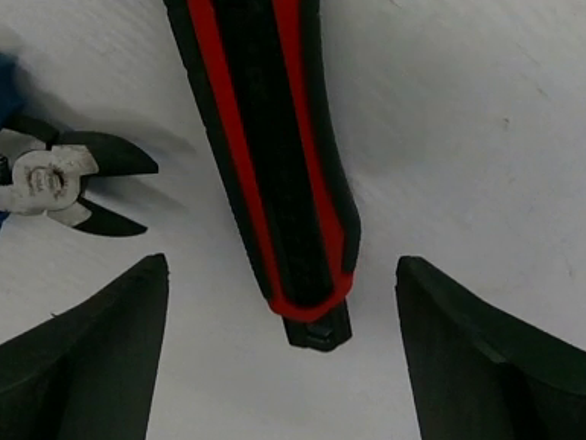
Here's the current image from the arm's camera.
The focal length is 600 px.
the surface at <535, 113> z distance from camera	162 mm
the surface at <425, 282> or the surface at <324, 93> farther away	the surface at <324, 93>
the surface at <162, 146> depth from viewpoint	165 mm
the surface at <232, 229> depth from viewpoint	179 mm
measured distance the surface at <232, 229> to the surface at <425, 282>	73 mm
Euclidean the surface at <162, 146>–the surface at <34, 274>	62 mm
